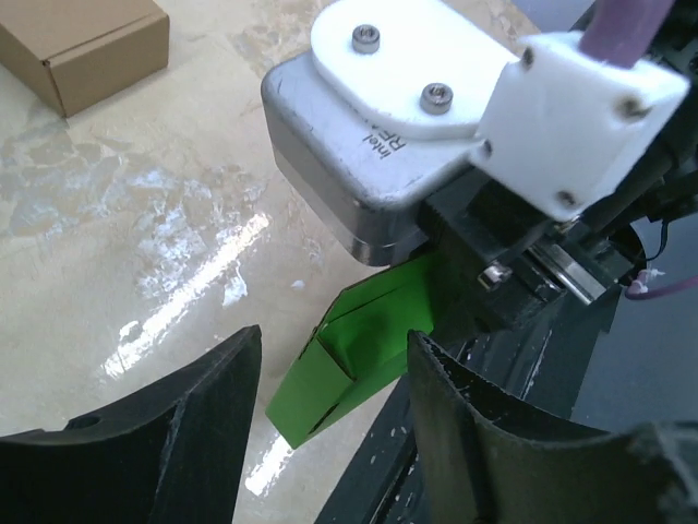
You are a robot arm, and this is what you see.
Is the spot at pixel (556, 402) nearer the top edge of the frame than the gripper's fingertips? no
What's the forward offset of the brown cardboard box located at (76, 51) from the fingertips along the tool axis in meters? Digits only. 0.195
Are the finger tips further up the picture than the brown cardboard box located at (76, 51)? no
